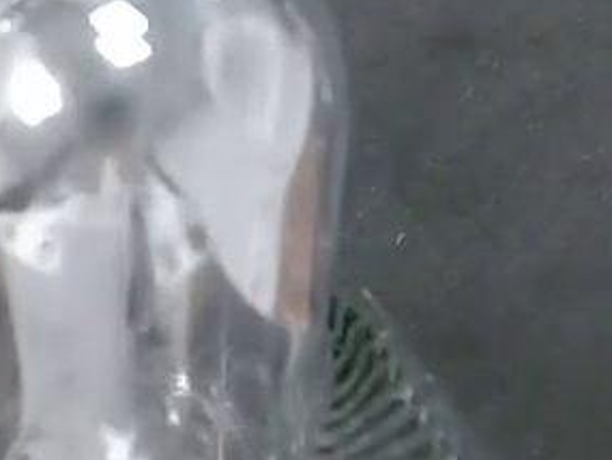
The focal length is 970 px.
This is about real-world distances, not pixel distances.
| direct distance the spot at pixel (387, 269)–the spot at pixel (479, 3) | 0.054 m |
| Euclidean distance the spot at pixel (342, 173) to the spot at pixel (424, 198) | 0.017 m |
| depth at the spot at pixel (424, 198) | 0.191 m |
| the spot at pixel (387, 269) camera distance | 0.191 m |
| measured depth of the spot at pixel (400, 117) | 0.189 m |
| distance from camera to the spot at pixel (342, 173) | 0.187 m |
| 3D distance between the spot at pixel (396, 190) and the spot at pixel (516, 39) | 0.037 m |
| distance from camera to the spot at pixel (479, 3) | 0.189 m |
